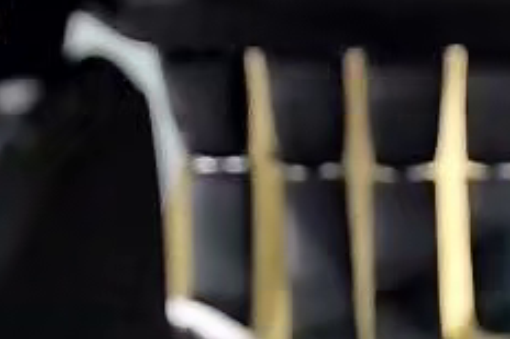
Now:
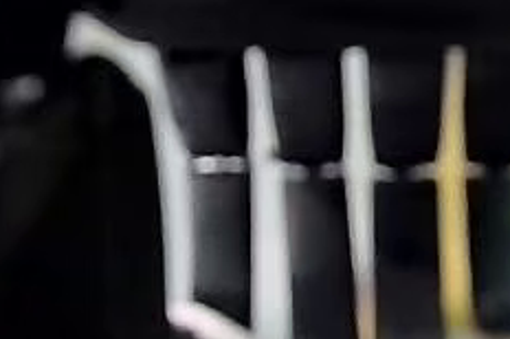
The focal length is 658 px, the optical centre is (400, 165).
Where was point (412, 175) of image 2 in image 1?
moved
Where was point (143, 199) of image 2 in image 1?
on the gripper
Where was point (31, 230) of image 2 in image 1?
on the gripper
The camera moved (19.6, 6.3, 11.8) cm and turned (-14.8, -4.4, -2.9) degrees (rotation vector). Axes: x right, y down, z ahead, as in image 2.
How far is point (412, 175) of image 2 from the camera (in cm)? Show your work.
Match in image 1: it moved, so can't triangulate
Estimated depth ≈ 12.5 cm
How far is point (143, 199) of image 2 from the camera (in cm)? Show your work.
Match in image 1: it moves with the camera, so can't triangulate
Estimated depth ≈ 8.0 cm
